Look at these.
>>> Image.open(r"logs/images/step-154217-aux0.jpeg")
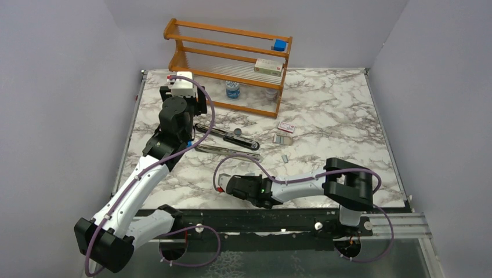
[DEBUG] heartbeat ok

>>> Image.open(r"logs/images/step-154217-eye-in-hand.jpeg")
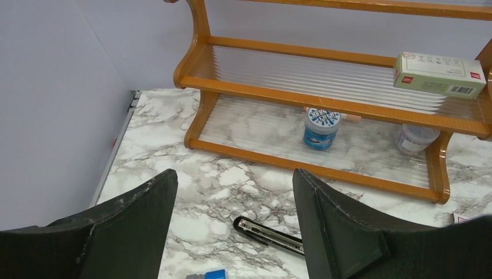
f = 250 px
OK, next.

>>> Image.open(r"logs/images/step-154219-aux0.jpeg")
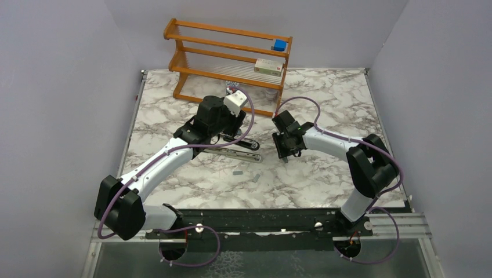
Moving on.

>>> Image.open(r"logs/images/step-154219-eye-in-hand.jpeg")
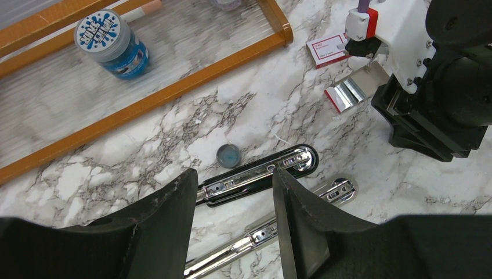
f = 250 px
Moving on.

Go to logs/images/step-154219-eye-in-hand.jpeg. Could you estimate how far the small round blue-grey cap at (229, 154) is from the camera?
332 mm
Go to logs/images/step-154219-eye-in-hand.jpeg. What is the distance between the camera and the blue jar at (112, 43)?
301 mm
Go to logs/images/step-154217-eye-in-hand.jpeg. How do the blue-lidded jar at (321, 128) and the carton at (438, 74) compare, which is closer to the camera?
The carton
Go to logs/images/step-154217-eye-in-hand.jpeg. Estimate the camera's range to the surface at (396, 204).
448 mm
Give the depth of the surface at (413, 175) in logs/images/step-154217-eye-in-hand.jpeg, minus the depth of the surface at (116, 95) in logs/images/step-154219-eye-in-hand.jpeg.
93 mm
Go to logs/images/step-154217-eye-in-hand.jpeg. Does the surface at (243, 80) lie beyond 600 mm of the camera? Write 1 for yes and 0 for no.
0
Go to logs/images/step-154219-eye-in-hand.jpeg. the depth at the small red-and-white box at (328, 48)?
353 mm
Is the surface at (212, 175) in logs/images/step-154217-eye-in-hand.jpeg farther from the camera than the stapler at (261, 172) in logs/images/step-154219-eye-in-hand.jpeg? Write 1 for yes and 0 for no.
1
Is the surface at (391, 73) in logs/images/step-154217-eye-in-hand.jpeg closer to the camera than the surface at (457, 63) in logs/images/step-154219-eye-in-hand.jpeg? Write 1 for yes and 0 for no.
0
